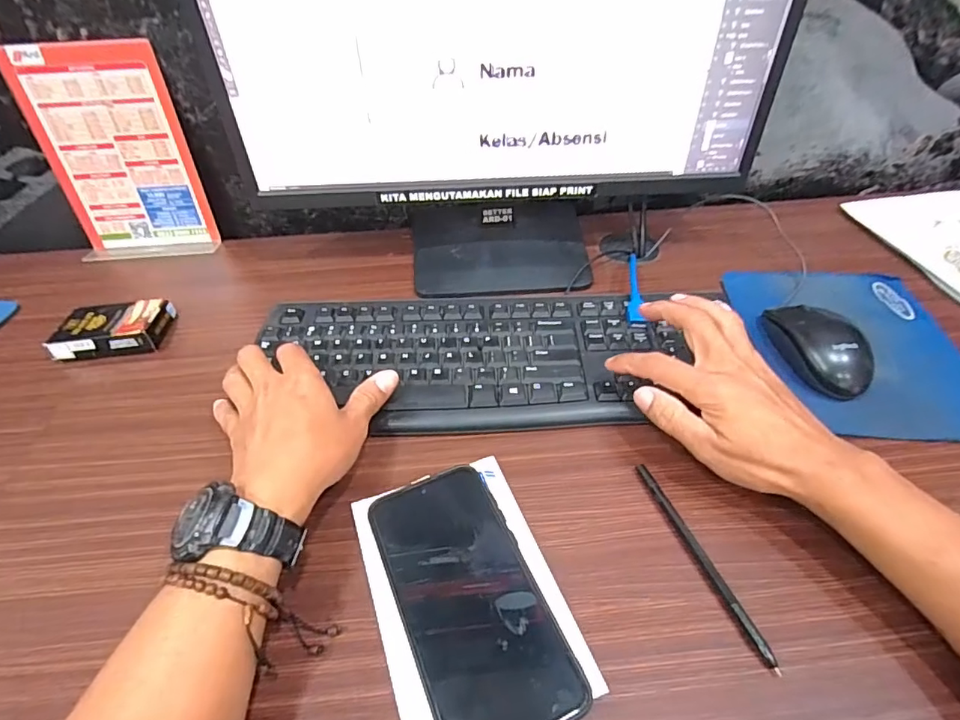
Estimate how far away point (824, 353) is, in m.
0.411
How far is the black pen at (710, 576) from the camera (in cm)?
32.5
